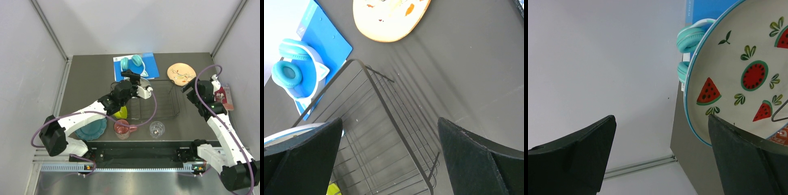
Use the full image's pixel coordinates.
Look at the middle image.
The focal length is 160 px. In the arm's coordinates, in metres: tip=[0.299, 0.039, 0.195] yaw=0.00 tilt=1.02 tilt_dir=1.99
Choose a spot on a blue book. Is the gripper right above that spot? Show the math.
Blue book: at (325, 36)
Spot straight below the gripper: (443, 111)
Gap right in the image ≈ -0.333 m
Gap up in the image ≈ 0.208 m
Image right, in the arm's axes = (cos(yaw), sin(yaw)) = (cos(0.00), sin(0.00)) = (1.000, 0.000)
Image up, in the arm's axes = (-sin(yaw), cos(yaw)) = (0.000, 1.000)
Move = gap right * image right + gap up * image up = -0.333 * (1.000, 0.000) + 0.208 * (0.000, 1.000) = (-0.333, 0.208) m
Goal = tip + move = (0.299, 0.039) + (-0.333, 0.208) = (-0.034, 0.247) m
Distance to move = sqrt((-0.333)^2 + 0.208^2) = 0.393 m
Lined up (within 0.02 m)? 0.393 >= 0.02, so no
